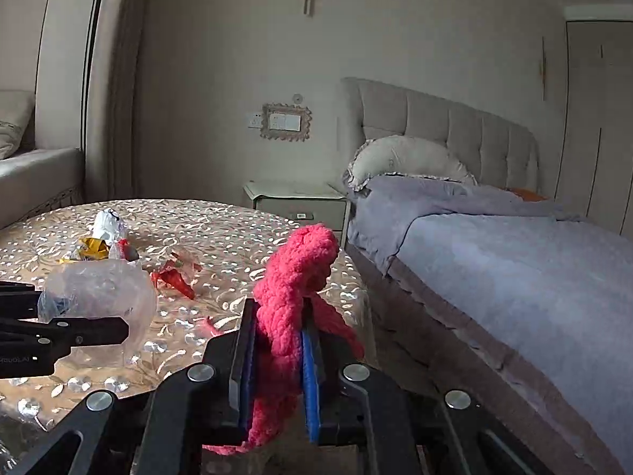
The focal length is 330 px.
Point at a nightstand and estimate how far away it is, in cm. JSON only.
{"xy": [304, 203], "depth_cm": 153.3}
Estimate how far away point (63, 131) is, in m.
1.123
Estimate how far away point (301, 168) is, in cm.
184.4
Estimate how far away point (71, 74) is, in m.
1.052
